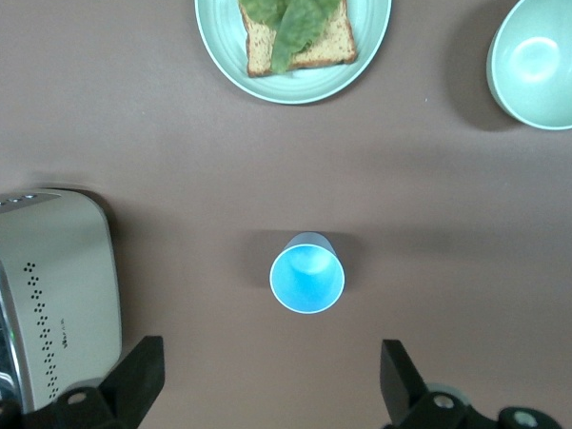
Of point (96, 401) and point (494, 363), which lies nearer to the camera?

Point (96, 401)

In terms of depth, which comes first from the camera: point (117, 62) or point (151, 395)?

Point (151, 395)

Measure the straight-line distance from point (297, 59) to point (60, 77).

0.280 metres

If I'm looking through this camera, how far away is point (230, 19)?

0.395 metres

